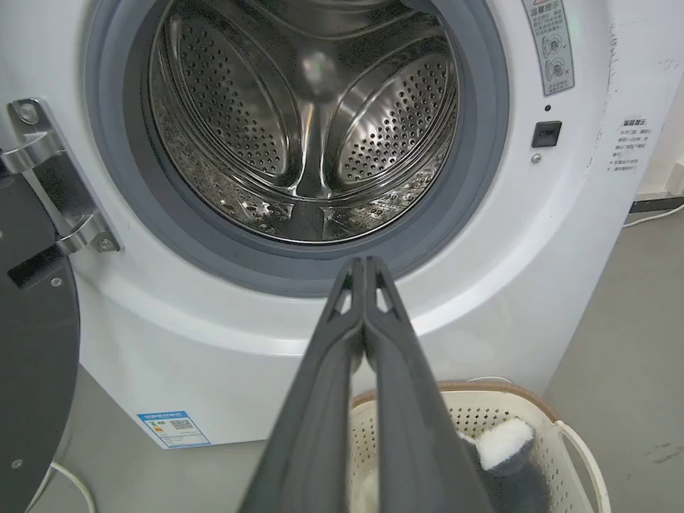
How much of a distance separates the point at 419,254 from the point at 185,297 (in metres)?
0.252

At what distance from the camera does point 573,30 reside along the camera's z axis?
0.760 ft

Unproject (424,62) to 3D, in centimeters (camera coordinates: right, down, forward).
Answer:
(14.0, -33.7, 58.3)

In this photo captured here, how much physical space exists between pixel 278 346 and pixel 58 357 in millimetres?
202

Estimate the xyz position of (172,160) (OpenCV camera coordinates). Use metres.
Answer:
(-0.179, -0.101, 0.377)

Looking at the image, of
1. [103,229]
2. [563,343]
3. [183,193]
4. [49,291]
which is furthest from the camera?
[563,343]

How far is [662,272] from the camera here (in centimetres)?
75.7

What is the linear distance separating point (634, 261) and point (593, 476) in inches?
26.80

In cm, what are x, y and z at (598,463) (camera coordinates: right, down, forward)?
(38.4, 31.3, 49.0)

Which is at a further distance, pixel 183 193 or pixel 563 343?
pixel 563 343

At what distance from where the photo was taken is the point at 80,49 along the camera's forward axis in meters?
0.243

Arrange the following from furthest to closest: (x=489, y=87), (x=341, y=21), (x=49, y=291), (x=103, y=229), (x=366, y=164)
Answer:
(x=366, y=164)
(x=341, y=21)
(x=103, y=229)
(x=49, y=291)
(x=489, y=87)

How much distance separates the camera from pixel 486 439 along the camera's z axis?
0.433 metres

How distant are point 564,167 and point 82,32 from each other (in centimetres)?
38.8

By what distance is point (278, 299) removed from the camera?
1.295 ft

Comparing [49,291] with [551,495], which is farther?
[551,495]

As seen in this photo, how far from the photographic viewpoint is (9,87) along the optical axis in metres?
0.256

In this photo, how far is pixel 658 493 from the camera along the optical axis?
0.446m

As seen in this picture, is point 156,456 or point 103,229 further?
point 156,456

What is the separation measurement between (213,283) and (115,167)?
5.52 inches

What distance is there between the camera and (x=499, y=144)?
0.285 meters

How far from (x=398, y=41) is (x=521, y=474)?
0.653 meters

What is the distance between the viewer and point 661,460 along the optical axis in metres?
0.477
